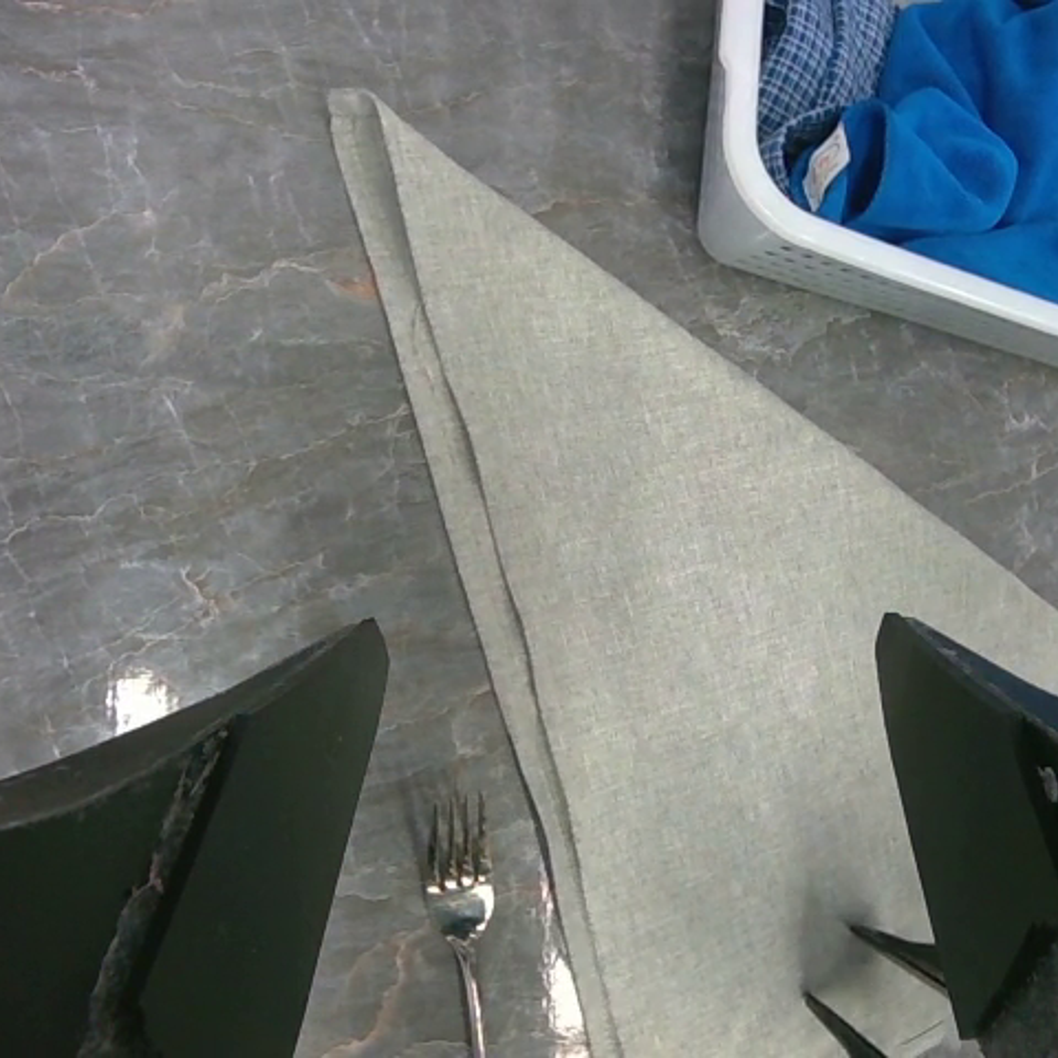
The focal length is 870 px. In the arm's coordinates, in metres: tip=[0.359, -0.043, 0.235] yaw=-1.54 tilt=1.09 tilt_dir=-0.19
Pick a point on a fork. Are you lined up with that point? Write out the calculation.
Fork: at (457, 858)
Where the gripper would land if it went straight down: (428, 663)
Offset right in the image ≈ 0.015 m
Offset up in the image ≈ -0.078 m
Image right, in the arm's axes = (cos(yaw), sin(yaw)) = (cos(-1.54), sin(-1.54)) = (0.031, -1.000)
Image up, in the arm's axes = (-sin(yaw), cos(yaw)) = (1.000, 0.031)
Move = offset right × image right + offset up × image up = 0.015 × (0.031, -1.000) + (-0.078) × (1.000, 0.031) = (-0.078, -0.017) m
Target = tip + move = (0.359, -0.043) + (-0.078, -0.017) = (0.281, -0.060) m
Length of the move = √((-0.078)² + (-0.017)²) = 0.080 m
Lined up (within 0.02 m)? 0.080 ≥ 0.02, so no
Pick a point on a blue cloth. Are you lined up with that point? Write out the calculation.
Blue cloth: at (1006, 122)
Where the gripper would land if it went straight down: (428, 663)
Offset right in the image ≈ 0.259 m
Offset up in the image ≈ 0.261 m
Image right, in the arm's axes = (cos(yaw), sin(yaw)) = (cos(-1.54), sin(-1.54)) = (0.031, -1.000)
Image up, in the arm's axes = (-sin(yaw), cos(yaw)) = (1.000, 0.031)
Move = offset right × image right + offset up × image up = 0.259 × (0.031, -1.000) + 0.261 × (1.000, 0.031) = (0.269, -0.251) m
Target = tip + move = (0.359, -0.043) + (0.269, -0.251) = (0.628, -0.294) m
Length of the move = √(0.269² + (-0.251)²) = 0.368 m
Lined up (within 0.02 m)? 0.368 ≥ 0.02, so no
